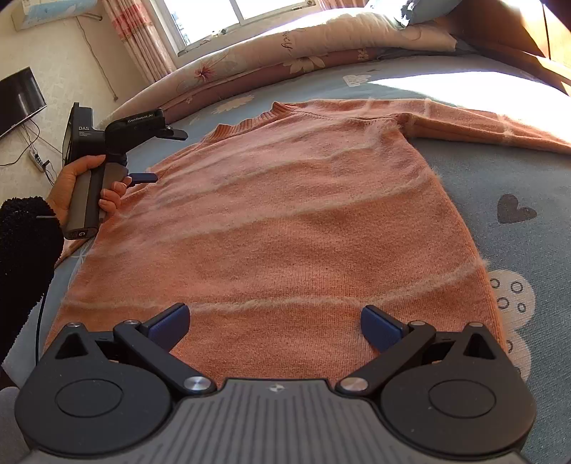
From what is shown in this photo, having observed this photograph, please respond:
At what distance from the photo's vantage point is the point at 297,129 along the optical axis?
0.376 m

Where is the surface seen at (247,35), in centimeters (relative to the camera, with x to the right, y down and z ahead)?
(-26.8, -192.6, 186.7)

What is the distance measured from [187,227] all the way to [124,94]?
2.808 m

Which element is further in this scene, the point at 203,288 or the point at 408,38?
the point at 408,38

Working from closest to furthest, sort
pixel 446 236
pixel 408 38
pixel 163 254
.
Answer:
pixel 446 236
pixel 163 254
pixel 408 38

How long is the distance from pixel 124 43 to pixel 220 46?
104.6cm

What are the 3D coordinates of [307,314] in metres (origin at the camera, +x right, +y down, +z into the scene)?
(0.019, 0.043, 0.161)

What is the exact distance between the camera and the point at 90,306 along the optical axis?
0.834 ft

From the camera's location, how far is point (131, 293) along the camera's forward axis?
0.782ft

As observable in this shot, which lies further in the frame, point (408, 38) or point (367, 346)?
point (408, 38)

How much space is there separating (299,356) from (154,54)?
9.342 ft

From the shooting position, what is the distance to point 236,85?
2.821ft

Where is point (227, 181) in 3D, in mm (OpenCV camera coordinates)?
(-61, -80, 322)

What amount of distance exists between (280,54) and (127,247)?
0.809m

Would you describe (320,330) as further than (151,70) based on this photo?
No

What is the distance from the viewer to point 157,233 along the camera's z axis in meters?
0.304

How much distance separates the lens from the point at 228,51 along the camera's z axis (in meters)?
0.769

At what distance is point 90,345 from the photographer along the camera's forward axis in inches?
2.54

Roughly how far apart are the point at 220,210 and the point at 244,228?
0.058 m

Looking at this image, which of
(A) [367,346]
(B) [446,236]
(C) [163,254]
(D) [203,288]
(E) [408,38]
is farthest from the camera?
(E) [408,38]

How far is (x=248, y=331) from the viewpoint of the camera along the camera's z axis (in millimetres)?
167

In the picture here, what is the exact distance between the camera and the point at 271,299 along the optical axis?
17.8 cm

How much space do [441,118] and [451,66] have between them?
440mm
